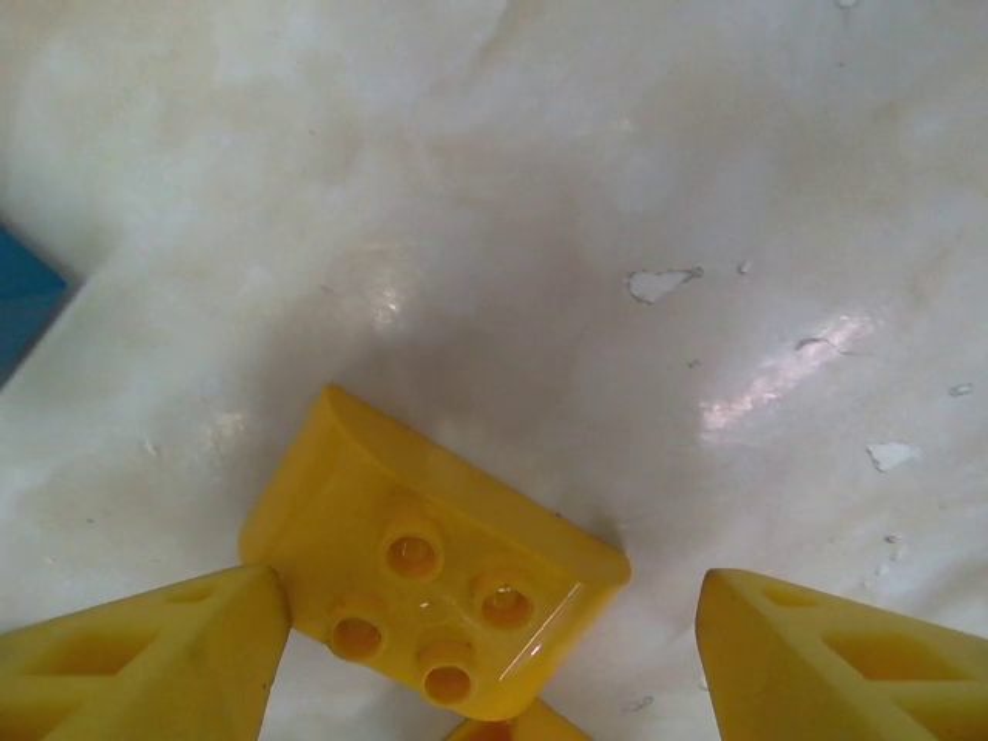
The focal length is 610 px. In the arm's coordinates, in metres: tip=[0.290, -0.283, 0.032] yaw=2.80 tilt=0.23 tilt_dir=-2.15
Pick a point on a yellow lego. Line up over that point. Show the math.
Yellow lego: pixel (433, 579)
Spot straight below the gripper: (489, 597)
Gap right in the picture ≈ -0.009 m
Gap up in the picture ≈ 0.003 m
Picture right, in the arm's axes = (cos(yaw), sin(yaw)) = (cos(2.80), sin(2.80)) = (-0.942, 0.335)
Picture up, in the arm's axes = (-sin(yaw), cos(yaw)) = (-0.335, -0.942)
Move = gap right × picture right + gap up × picture up = -0.009 × (-0.942, 0.335) + 0.003 × (-0.335, -0.942) = (0.007, -0.006) m
New position = tip + move = (0.290, -0.283) + (0.007, -0.006) = (0.297, -0.289) m
Length of the move = √(0.007² + (-0.006)²) = 0.009 m
Lined up already (within 0.02 m)? 0.009 < 0.02, so yes
